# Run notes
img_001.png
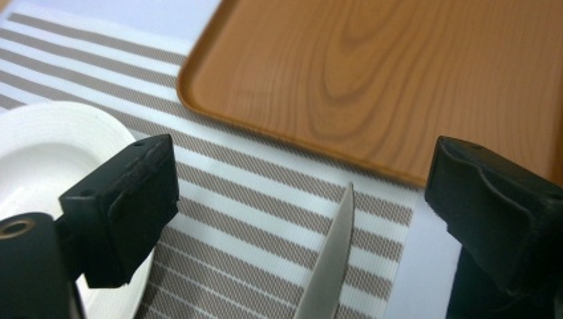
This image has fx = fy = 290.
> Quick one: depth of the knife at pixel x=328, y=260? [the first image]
178 mm
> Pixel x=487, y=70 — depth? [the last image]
202 mm
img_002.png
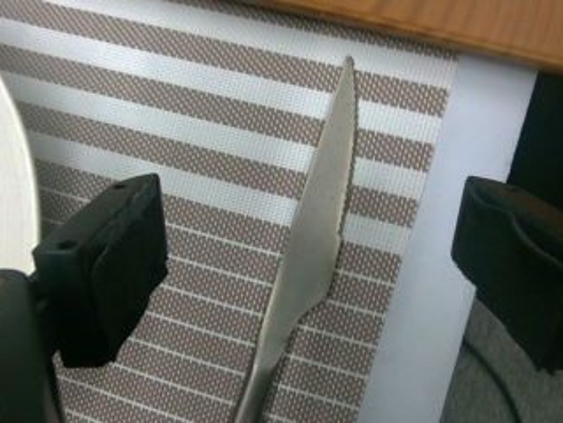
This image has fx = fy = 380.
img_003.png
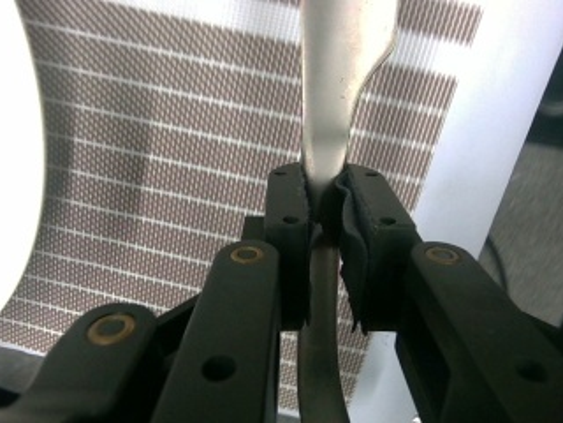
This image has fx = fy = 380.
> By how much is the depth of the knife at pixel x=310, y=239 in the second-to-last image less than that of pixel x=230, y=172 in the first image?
54 mm
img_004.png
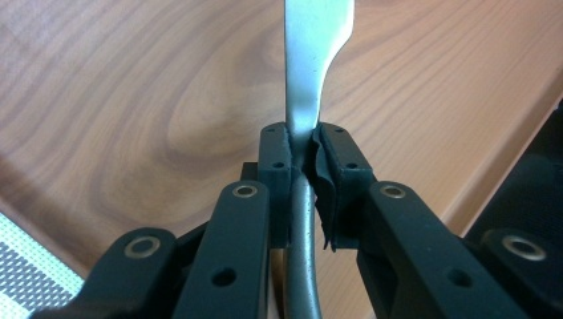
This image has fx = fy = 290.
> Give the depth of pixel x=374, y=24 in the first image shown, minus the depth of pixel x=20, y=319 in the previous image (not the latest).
49 mm
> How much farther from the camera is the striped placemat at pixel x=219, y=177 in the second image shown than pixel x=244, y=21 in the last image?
36 mm
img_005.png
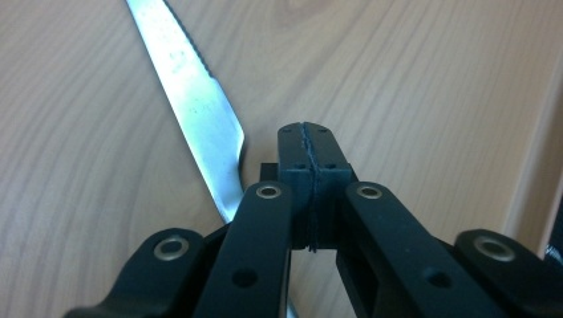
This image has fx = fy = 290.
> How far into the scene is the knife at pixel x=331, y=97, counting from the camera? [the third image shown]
88 mm
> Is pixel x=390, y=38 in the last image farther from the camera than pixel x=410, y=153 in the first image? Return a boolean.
false
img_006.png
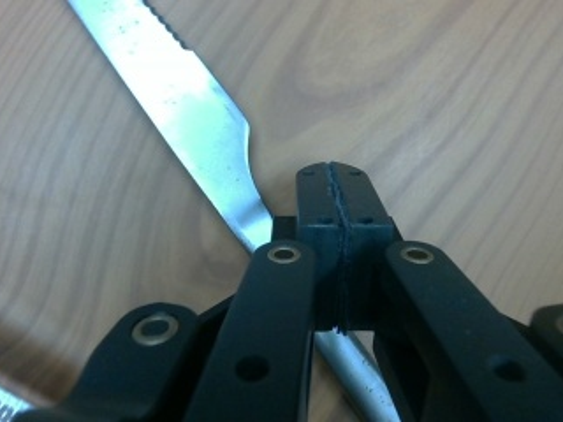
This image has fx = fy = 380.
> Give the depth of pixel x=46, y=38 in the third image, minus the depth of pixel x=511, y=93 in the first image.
-52 mm
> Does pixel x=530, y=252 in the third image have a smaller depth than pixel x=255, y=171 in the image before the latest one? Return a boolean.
false
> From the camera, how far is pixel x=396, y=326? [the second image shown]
153 mm
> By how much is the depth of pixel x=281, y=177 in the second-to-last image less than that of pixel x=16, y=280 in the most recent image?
25 mm
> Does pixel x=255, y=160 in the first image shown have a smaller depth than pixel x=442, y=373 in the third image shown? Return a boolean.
false
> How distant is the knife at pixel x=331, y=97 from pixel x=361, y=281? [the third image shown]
42 mm
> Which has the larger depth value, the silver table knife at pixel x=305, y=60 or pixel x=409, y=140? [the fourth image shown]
pixel x=409, y=140
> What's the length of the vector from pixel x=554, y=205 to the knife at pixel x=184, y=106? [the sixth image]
120 mm
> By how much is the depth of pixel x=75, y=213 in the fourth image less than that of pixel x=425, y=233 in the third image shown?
50 mm
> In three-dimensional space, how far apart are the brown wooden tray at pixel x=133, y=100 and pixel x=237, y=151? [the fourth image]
45 mm
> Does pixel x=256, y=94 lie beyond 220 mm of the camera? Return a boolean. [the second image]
false
